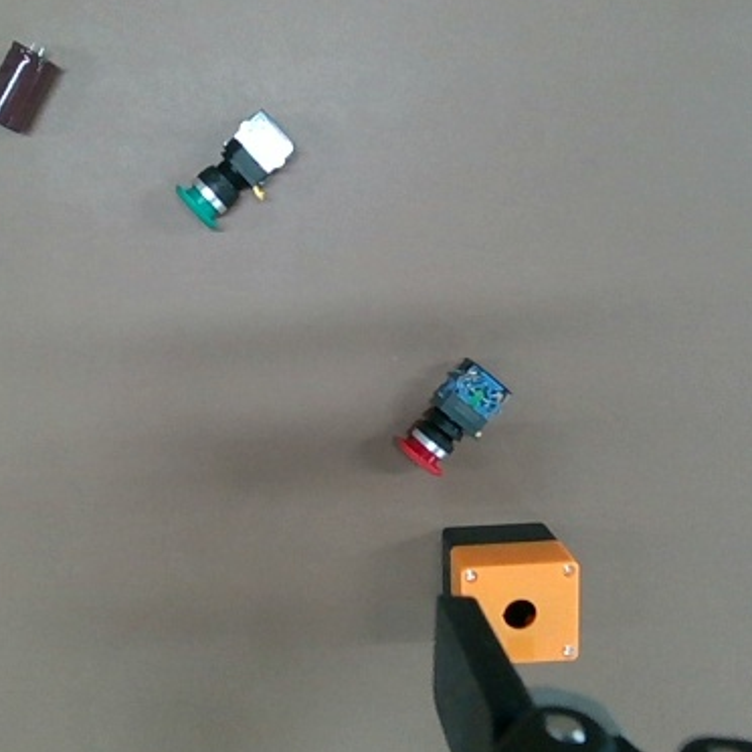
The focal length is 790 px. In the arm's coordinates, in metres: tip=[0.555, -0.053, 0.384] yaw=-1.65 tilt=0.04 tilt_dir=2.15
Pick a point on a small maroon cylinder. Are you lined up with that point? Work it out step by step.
Small maroon cylinder: at (23, 81)
Going straight down, the gripper lands at: (259, 336)
Offset right in the image ≈ -0.149 m
Offset up in the image ≈ 0.170 m
Image right, in the arm's axes = (cos(yaw), sin(yaw)) = (cos(-1.65), sin(-1.65)) = (-0.079, -0.997)
Image up, in the arm's axes = (-sin(yaw), cos(yaw)) = (0.997, -0.079)
Move = offset right × image right + offset up × image up = -0.149 × (-0.079, -0.997) + 0.170 × (0.997, -0.079) = (0.181, 0.135) m
Goal = tip + move = (0.555, -0.053) + (0.181, 0.135) = (0.736, 0.082) m
Distance to move = √(0.181² + 0.135²) = 0.226 m
Lined up (within 0.02 m)? 0.226 ≥ 0.02, so no
